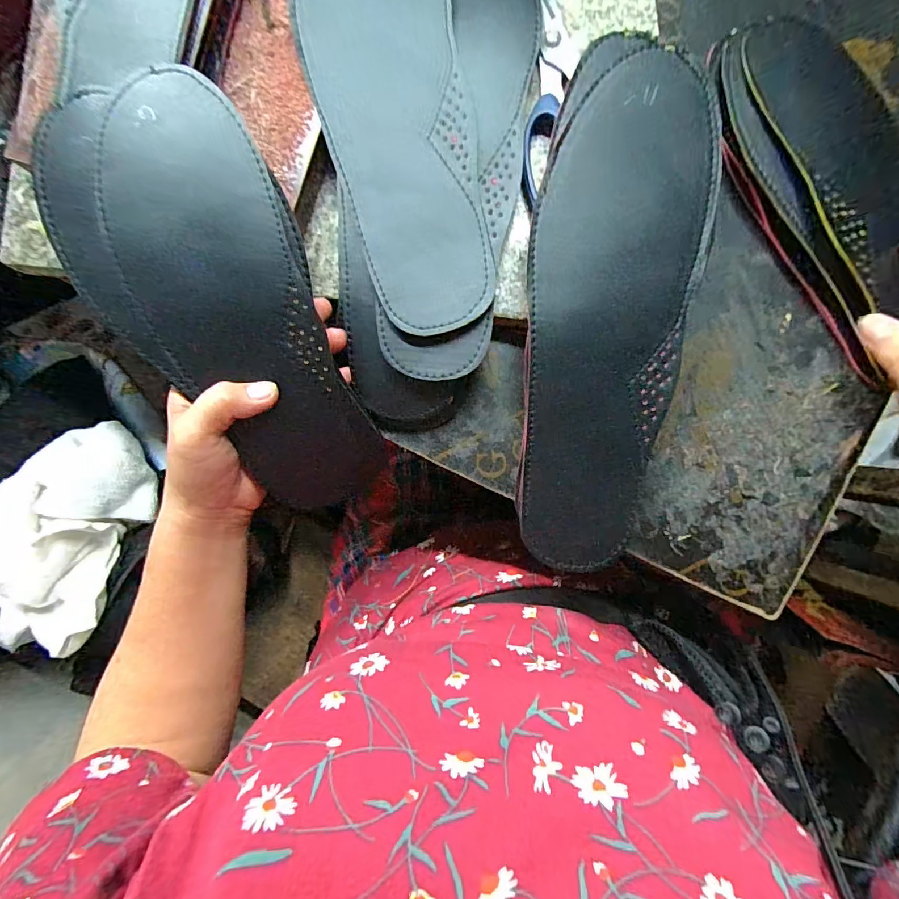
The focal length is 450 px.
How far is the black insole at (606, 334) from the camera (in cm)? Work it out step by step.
Edges: (665, 45), (541, 561)
Real size ~ 30.5 cm
Size in pixels = sqrt((665 - 541)**2 + (561 - 45)**2) = 531 px
Distance = focal length * real size / size in pixels = 450 * 30.5 / 531 = 25.8 cm
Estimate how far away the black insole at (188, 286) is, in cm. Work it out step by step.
Edges: (92, 87), (331, 505)
Real size ~ 27.2 cm
Size in pixels = sqrt((331 - 92)**2 + (505 - 87)**2) = 482 px
Distance = focal length * real size / size in pixels = 450 * 27.2 / 482 = 25.4 cm
